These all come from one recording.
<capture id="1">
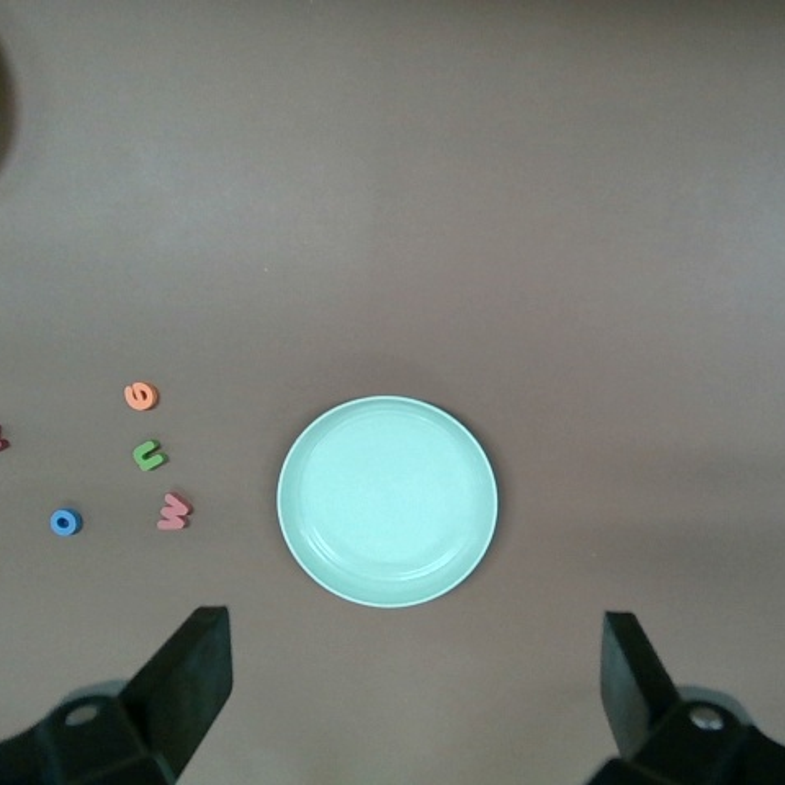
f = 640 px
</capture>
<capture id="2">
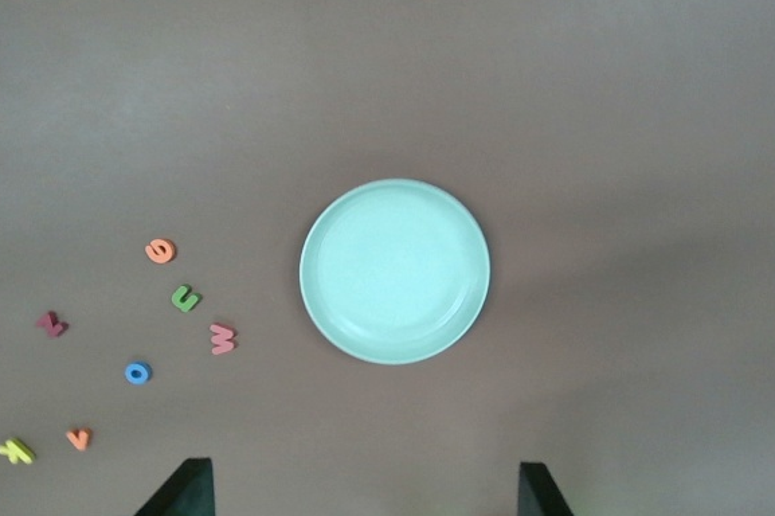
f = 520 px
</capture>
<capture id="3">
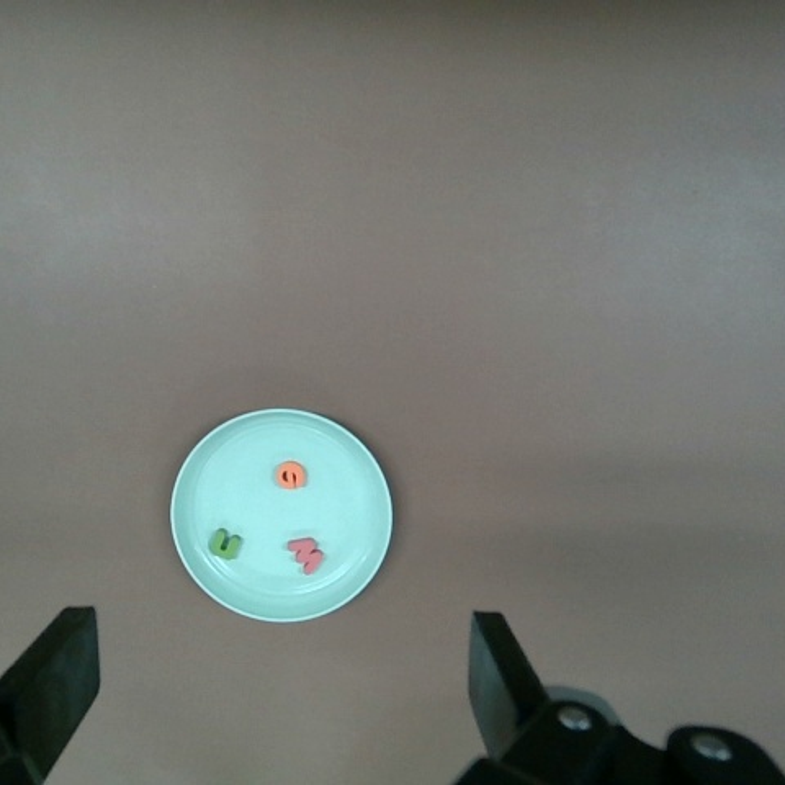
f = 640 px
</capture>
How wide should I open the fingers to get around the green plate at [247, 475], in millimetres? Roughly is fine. 200 millimeters
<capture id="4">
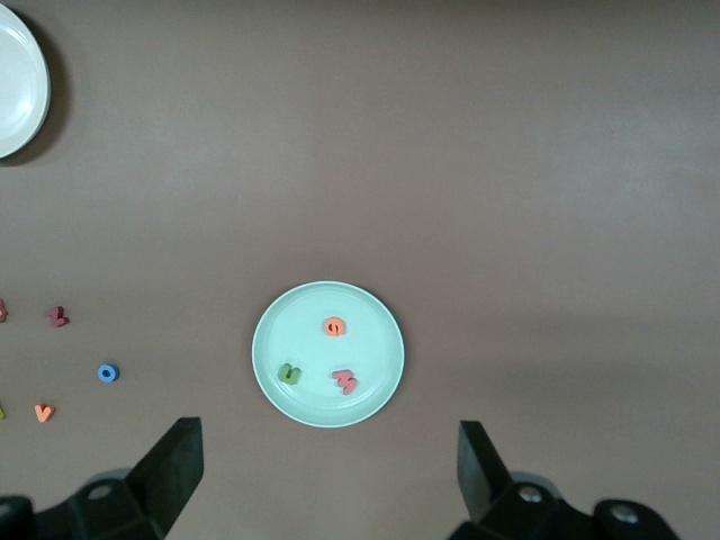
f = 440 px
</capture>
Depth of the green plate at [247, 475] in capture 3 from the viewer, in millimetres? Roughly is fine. 581 millimeters
